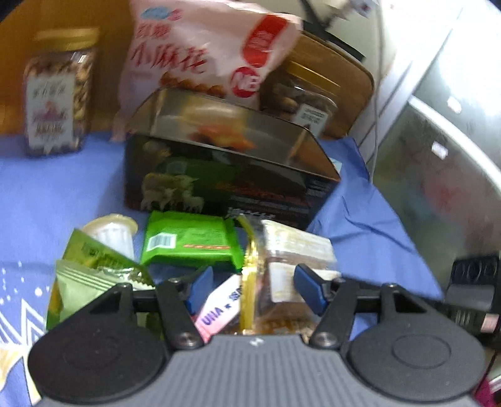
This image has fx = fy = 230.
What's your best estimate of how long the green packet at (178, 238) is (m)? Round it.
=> About 0.08 metres
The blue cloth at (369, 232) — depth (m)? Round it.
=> About 0.34 metres
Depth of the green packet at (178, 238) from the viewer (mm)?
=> About 174 millimetres
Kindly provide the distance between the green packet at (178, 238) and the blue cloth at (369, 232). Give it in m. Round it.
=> About 0.29 metres
